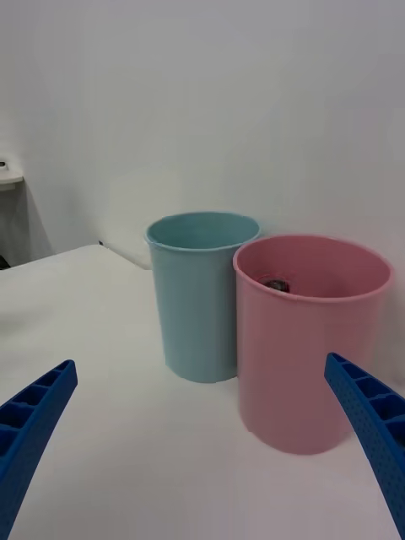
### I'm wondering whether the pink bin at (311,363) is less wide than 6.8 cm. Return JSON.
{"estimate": false}

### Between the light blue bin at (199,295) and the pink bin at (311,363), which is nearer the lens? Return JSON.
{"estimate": "pink bin"}

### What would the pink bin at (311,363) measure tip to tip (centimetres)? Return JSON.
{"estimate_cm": 26.5}

